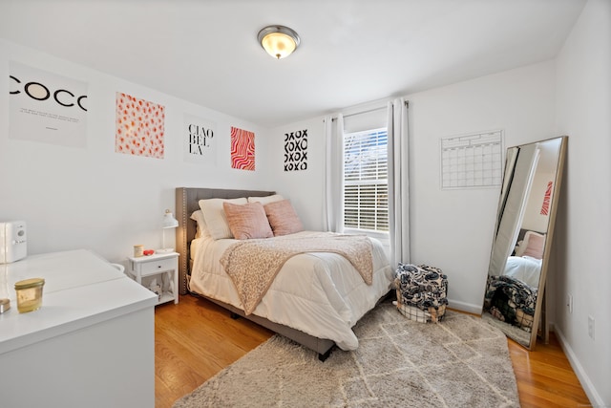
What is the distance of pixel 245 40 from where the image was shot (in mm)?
1871

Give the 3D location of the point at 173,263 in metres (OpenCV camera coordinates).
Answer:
(-1.41, 0.63, 2.57)

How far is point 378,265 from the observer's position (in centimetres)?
245

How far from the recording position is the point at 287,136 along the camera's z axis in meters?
3.93

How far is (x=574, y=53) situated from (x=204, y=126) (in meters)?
3.59

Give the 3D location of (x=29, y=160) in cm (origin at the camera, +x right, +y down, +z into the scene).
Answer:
(-227, -36, 199)

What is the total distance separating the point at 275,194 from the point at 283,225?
106cm

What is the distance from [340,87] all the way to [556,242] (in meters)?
2.46

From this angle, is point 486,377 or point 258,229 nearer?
point 486,377

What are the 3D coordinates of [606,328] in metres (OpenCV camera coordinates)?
(1.61, 0.66, 1.29)

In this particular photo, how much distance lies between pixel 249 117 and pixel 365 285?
2.84 meters

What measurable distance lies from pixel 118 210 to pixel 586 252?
380 centimetres

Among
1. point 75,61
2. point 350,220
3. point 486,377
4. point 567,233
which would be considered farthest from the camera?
point 350,220

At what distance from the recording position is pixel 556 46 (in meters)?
1.96

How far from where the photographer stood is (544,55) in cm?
208

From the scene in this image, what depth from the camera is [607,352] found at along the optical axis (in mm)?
1266

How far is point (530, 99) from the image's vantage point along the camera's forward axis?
7.29 ft

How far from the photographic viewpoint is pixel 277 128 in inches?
160

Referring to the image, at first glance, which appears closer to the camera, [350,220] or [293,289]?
[293,289]

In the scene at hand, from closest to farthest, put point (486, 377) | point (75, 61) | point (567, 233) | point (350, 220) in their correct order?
point (486, 377), point (567, 233), point (75, 61), point (350, 220)

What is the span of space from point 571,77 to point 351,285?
2257 mm

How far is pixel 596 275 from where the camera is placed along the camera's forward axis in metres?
1.41
